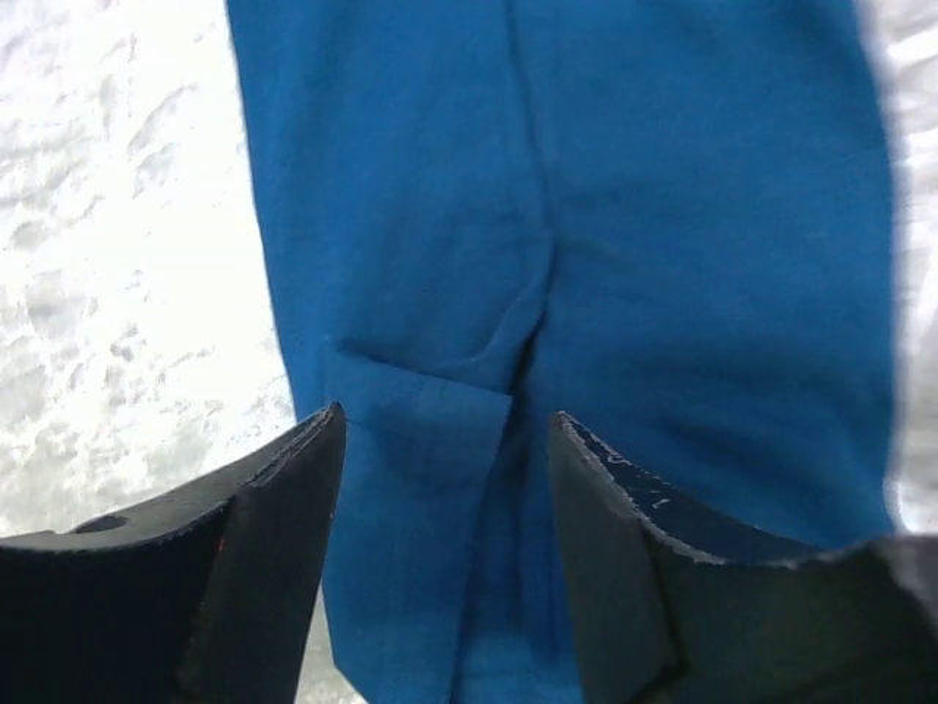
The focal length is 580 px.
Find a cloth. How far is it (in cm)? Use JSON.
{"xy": [607, 211], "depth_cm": 18.8}
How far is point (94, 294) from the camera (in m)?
0.200
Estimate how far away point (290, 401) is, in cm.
20.2
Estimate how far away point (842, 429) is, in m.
0.187
